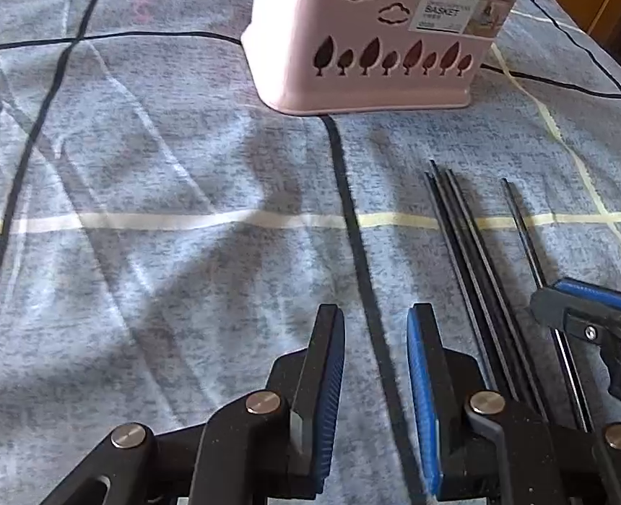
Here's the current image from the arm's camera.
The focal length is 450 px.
the surface at x=83, y=25 distance from lens (millimetres): 254
depth to the surface at x=282, y=90 (millimetres): 235
additional distance the surface at x=185, y=12 beyond the surface at x=575, y=411 (millimetres): 117
